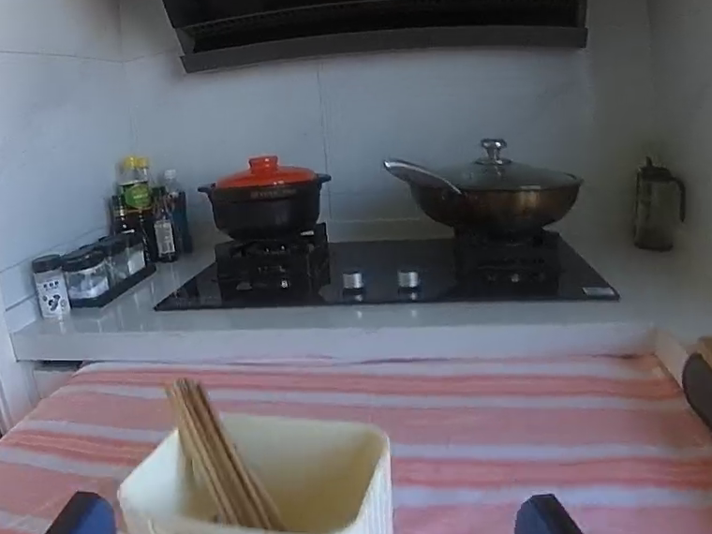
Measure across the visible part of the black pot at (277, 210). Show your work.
Physical size ≈ 19.5 cm
Opposite edges: (213, 214), (319, 204)
Apparent size = sqrt((319 - 213)^2 + (214 - 204)^2) = 106 px
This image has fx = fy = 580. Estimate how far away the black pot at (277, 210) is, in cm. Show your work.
Distance from the camera = focal length * physical size / apparent size = 580 * 19.5 / 106 = 106.7 cm
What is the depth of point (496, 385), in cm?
70.0
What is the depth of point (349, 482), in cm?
41.2
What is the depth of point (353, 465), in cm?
41.0
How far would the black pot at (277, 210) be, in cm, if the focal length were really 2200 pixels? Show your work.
Distance from the camera = focal length * physical size / apparent size = 2200 * 19.5 / 106 = 404.7 cm
